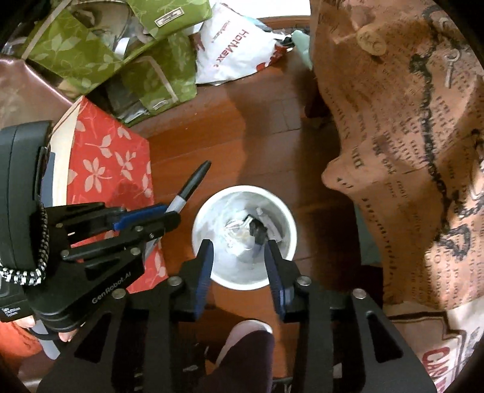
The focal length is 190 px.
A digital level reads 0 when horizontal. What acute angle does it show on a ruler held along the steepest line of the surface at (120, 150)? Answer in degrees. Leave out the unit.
90
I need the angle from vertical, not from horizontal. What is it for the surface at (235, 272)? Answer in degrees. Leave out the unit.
2
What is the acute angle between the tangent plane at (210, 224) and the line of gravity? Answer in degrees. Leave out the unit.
2
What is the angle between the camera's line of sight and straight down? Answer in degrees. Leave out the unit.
14
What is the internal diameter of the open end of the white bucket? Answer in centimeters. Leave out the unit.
17
